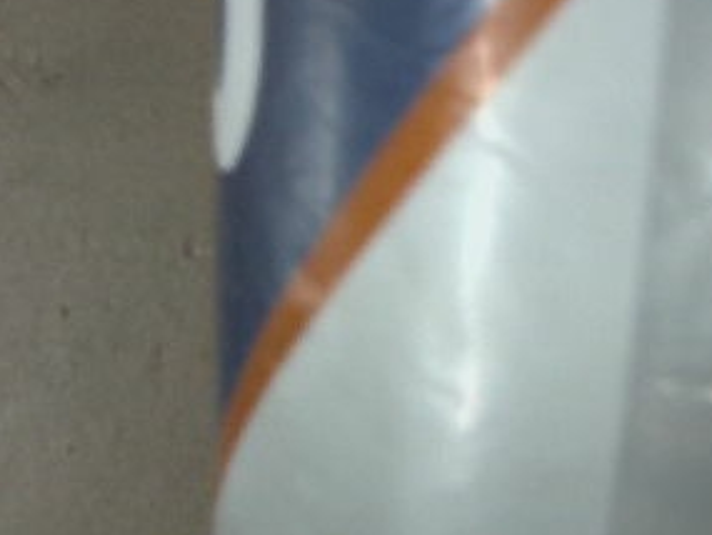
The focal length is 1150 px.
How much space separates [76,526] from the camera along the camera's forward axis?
0.182 m

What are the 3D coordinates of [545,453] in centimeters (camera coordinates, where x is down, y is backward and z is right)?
(1.4, -8.7, 1.4)

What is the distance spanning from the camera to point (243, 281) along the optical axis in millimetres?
98

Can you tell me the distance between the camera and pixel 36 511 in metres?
0.182

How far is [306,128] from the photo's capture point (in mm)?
88

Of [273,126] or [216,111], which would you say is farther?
[216,111]

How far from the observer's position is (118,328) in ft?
0.558

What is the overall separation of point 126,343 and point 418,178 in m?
0.097

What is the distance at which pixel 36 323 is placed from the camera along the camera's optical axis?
0.171 metres

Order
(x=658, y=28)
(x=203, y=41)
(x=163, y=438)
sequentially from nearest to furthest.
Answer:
(x=658, y=28), (x=203, y=41), (x=163, y=438)

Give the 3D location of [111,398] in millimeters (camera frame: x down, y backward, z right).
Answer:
(19, -174, -35)

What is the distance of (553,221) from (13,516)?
126 mm

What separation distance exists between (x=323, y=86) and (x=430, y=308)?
0.73 inches

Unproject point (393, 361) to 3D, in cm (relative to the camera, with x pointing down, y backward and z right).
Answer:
(0.7, -8.7, 0.3)

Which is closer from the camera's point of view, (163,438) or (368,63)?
(368,63)

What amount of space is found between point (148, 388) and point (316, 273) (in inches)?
3.53

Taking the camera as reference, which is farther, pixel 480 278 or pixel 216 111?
pixel 216 111

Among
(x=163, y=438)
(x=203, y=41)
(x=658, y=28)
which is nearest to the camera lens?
(x=658, y=28)

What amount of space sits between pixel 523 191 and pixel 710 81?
16mm

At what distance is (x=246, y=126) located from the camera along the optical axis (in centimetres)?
9.3

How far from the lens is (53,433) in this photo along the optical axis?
0.580 ft

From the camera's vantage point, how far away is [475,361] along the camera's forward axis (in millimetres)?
85

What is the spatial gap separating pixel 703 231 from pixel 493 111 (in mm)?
18
